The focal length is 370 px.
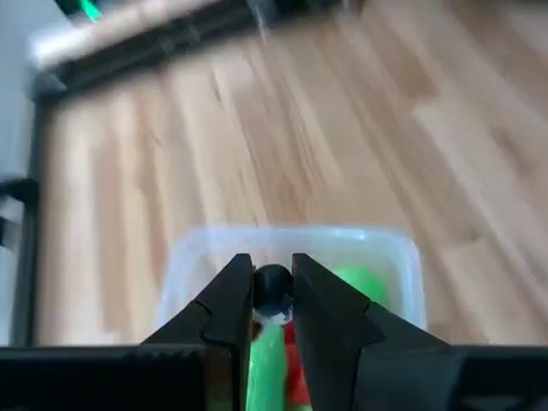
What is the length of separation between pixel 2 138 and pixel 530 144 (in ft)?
7.406

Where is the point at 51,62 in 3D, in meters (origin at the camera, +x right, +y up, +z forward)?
(-0.323, 0.209, 0.511)

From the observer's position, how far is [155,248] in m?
0.356

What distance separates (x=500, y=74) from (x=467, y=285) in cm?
21.5

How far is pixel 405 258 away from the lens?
30.3 centimetres

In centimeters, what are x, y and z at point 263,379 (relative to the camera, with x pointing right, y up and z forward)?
(-0.8, -11.9, 25.0)

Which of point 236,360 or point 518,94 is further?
point 518,94

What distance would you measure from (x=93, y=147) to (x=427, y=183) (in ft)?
1.233

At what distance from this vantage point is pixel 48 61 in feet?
1.694

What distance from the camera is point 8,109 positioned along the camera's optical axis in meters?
1.949

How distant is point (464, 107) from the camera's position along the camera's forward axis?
14.22 inches

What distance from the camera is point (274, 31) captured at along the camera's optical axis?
1.532 feet

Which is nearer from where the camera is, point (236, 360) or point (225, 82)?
point (236, 360)

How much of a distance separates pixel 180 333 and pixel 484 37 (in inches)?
17.72

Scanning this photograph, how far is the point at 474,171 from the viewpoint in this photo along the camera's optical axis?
0.329m

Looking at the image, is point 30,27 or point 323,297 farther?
point 30,27

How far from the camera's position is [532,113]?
344 mm
